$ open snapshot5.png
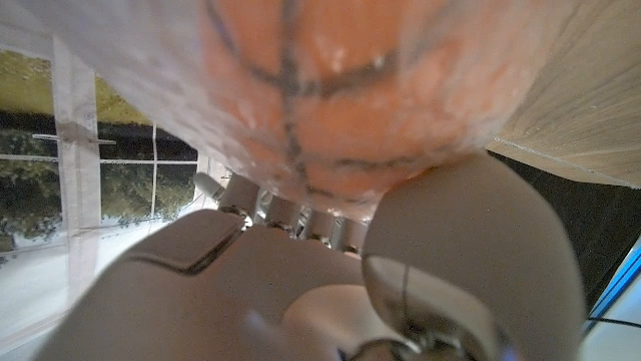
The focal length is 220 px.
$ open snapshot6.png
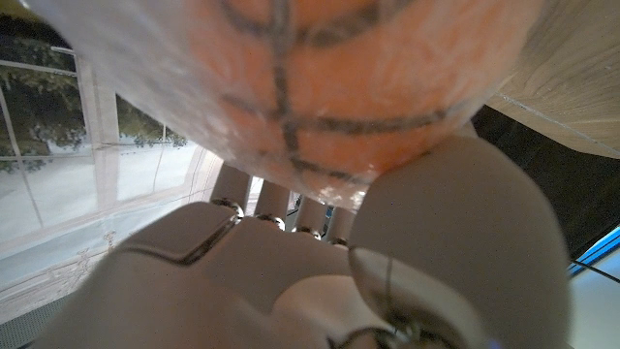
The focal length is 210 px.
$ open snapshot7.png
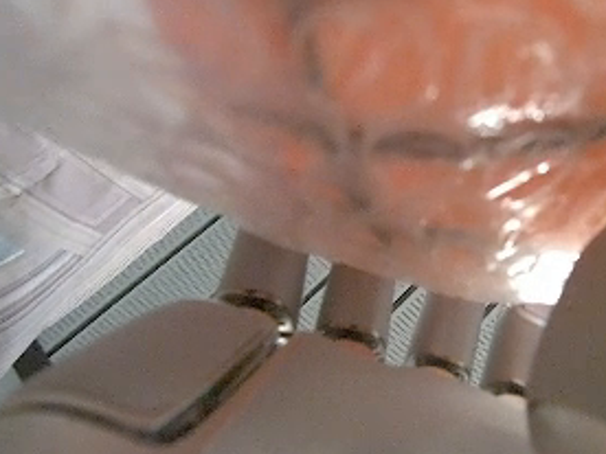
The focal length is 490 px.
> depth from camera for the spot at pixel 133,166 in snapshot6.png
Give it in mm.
Roughly 458 millimeters.
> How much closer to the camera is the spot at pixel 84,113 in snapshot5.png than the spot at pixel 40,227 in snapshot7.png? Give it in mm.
316 millimeters.
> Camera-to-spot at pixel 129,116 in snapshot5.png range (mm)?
Roughly 378 millimeters.
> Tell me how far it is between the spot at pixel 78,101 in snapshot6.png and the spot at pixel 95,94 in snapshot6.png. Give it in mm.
Roughly 24 millimeters.
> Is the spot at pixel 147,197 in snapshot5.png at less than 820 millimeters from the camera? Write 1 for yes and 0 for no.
1
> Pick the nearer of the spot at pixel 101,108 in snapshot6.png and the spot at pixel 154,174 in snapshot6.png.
The spot at pixel 101,108 in snapshot6.png.
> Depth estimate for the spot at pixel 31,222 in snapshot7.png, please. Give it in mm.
Roughly 645 millimeters.
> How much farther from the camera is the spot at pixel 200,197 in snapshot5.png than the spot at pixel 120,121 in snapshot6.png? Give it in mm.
122 millimeters.
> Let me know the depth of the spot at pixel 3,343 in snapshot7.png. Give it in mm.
Roughly 749 millimeters.
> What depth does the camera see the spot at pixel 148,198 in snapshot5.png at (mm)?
Roughly 430 millimeters.
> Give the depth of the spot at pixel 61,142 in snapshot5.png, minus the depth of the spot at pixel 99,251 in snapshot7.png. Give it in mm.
-407 millimeters.
